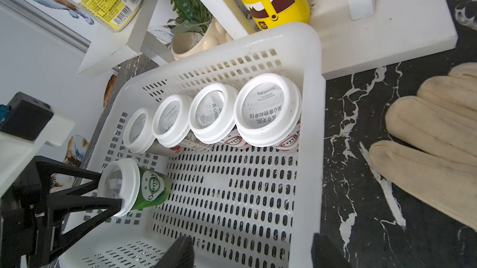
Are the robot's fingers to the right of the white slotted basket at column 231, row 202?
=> Yes
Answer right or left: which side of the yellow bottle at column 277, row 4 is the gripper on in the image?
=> Left
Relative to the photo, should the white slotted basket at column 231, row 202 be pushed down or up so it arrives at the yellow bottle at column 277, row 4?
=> Up
